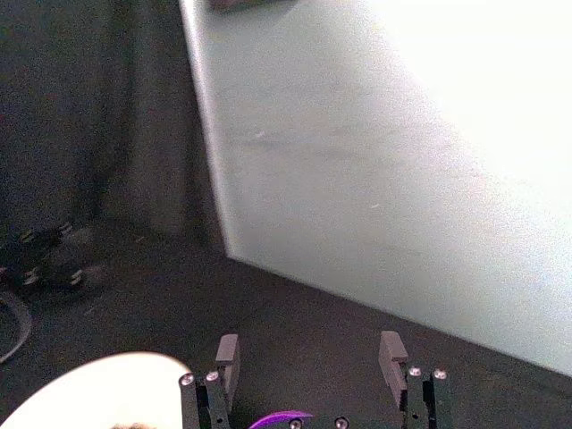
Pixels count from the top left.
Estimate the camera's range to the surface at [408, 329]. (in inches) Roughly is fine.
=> 17 in
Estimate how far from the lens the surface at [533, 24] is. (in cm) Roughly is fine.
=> 51 cm
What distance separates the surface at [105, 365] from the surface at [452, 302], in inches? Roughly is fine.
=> 26 in
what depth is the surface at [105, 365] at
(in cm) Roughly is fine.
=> 29 cm
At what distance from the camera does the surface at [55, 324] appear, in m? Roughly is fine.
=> 0.47 m
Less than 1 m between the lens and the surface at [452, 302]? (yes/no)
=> yes
